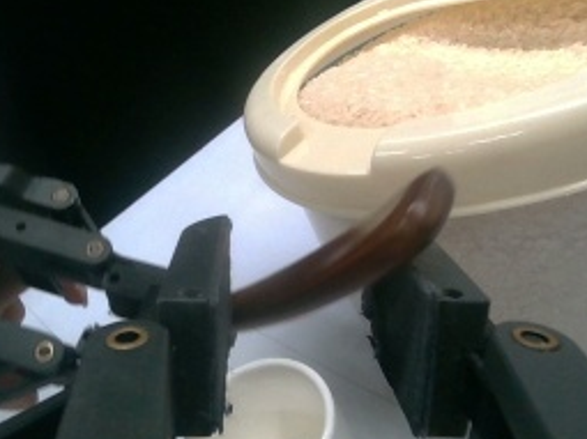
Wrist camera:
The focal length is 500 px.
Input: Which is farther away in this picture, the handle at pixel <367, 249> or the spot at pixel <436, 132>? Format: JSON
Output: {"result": "spot at pixel <436, 132>"}
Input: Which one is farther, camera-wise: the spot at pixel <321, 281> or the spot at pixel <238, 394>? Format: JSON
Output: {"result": "spot at pixel <238, 394>"}
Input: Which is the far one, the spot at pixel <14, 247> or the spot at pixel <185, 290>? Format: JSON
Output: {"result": "spot at pixel <14, 247>"}
